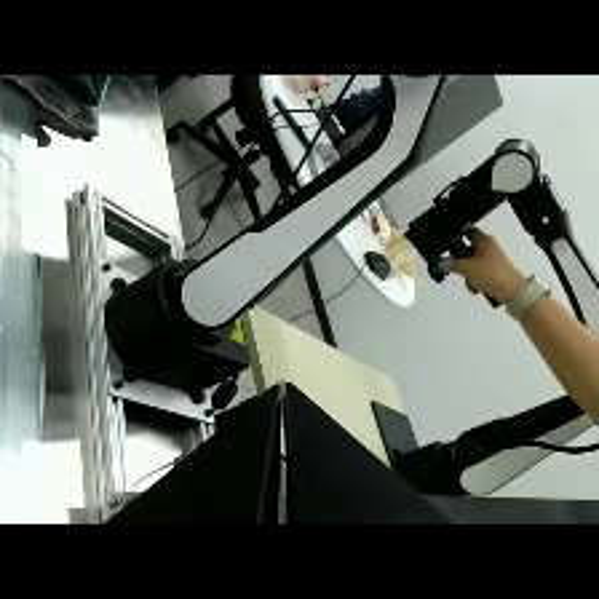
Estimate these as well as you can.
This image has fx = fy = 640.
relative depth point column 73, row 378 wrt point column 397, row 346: -2.41 meters.
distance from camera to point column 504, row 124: 2.87 meters.
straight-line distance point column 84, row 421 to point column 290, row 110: 1.21 meters.
